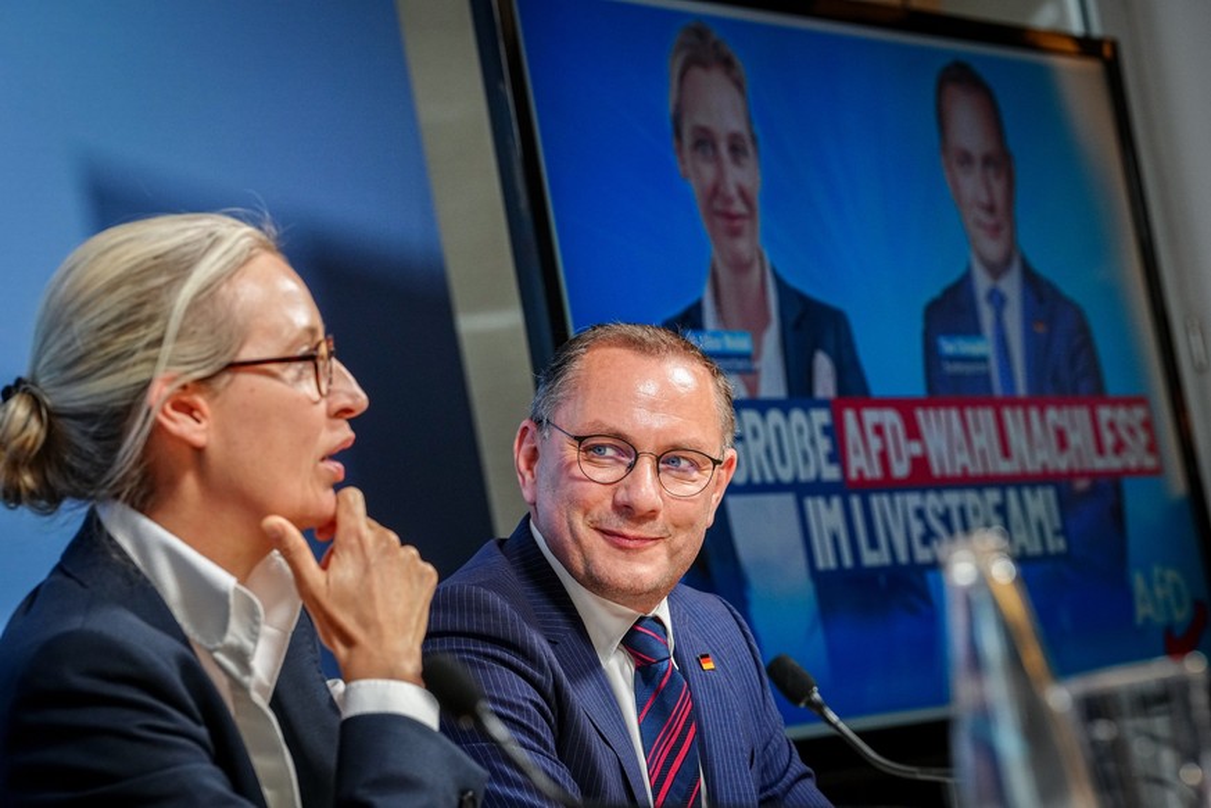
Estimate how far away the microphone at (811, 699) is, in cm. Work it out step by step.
Edges: (769, 660), (942, 784)
Physical size across the line of sight ≈ 33.7 cm
Size in pixels = √((942 − 769)² + (784 − 660)²) = 213 px
Focal length ≈ 1550 px
Depth = focal length × physical size ÷ size in pixels = 1550 × 33.7 ÷ 213 = 245.2 cm
